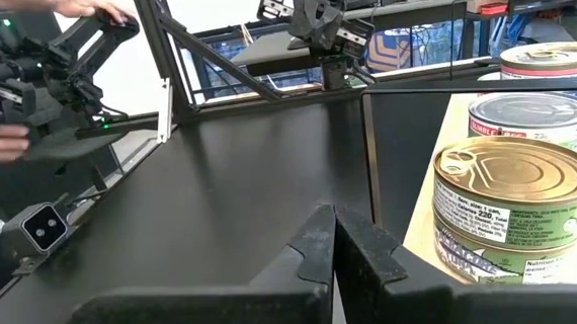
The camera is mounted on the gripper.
Query: Tell me the distance between the camera and the gold-lidded green tin seen at (511, 194). (in centimeters) Number only.
Result: 17.2
Query: Looking at this photo, what's the depth of the point at (290, 180)? (in centimeters) Number only.
Result: 44.9
Query: From where this photo was taken, how far away is the point at (71, 182)? (in centimeters) Number only.
Result: 201.4
Query: How far does the camera sit from the point at (407, 0)? (in centimeters) Number only.
Result: 107.8
Query: Compare the depth of the point at (195, 112) and the point at (569, 161). Which is farther?
Result: point at (195, 112)
Query: How far back from the point at (84, 62) is the point at (22, 179) along the optical axis? (in centimeters) Number only.
Result: 122.9
